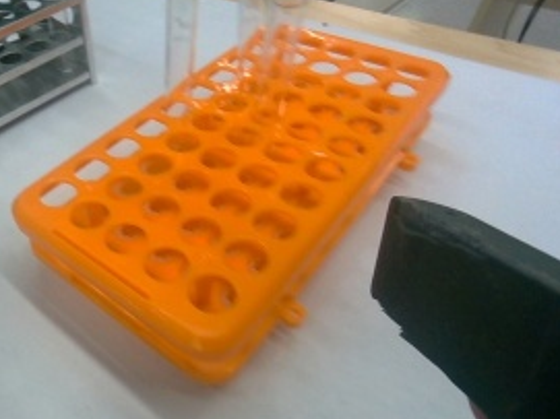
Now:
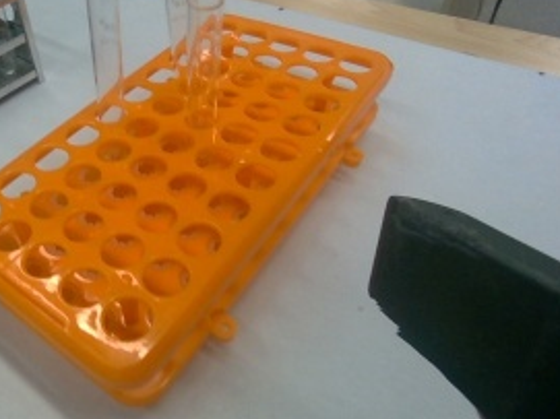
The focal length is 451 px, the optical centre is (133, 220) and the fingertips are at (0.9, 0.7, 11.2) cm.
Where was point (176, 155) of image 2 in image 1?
[245, 148]
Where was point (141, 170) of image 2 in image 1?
[211, 160]
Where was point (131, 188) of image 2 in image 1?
[203, 177]
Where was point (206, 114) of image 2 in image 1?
[272, 112]
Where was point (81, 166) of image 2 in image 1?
[152, 155]
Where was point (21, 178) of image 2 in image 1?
[93, 164]
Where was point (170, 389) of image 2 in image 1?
[240, 371]
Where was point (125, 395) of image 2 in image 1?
[200, 370]
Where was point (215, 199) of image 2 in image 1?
[287, 189]
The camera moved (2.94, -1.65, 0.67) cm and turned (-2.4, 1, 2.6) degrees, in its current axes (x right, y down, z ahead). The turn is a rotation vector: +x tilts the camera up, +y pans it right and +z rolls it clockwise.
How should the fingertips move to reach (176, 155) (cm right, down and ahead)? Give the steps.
Same point in image 1: (245, 148)
Lens distortion: small
Corrected for the turn = (245, 148) rotated by (2.4, -1, -2.6) degrees = (234, 124)
Disparity in x = 234 - 176 = 58 px
Pixels from centre = 234 - 133 = 101 px
Depth = (focal length * move right - pixels from centre * move ahead) / disparity = (451 * 2.94 - 101 * 0.67) / 58 = (1325.94 - 67.67) / 58 = 1258.27 / 58 = 21.7 cm
Right of the camera = (x - centre x) * depth / focal length = (176 - 133) * 21.7 / 451 = 2.1 cm
Down from the camera = (y - centre y) * depth / focal length = (155 - 220) * 21.7 / 451 = -3.1 cm
Offset = (right, down, depth) - fingertips = (2.1, -3.1, 21.7) - (0.9, 0.7, 11.2) = (1.2, -3.8, 10.5) cm
Between the fingers? no
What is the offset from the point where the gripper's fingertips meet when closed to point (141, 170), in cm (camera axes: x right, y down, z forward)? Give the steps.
Same point in image 1: (211, 160)
Lens distortion: small
Corrected for the turn = (211, 160) rotated by (2.4, -1, -2.6) degrees = (200, 138)
Disparity in x = 200 - 141 = 59 px
Pixels from centre = 200 - 133 = 67 px
Depth = (focal length * move right - pixels from centre * move ahead) / disparity = (451 * 2.94 - 67 * 0.67) / 59 = (1325.94 - 44.89) / 59 = 1281.05 / 59 = 21.7 cm
Right of the camera = (x - centre x) * depth / focal length = (141 - 133) * 21.7 / 451 = 0.4 cm
Down from the camera = (y - centre y) * depth / focal length = (170 - 220) * 21.7 / 451 = -2.4 cm
Offset = (right, down, depth) - fingertips = (0.4, -2.4, 21.7) - (0.9, 0.7, 11.2) = (-0.5, -3.1, 10.5) cm
Between the fingers? no
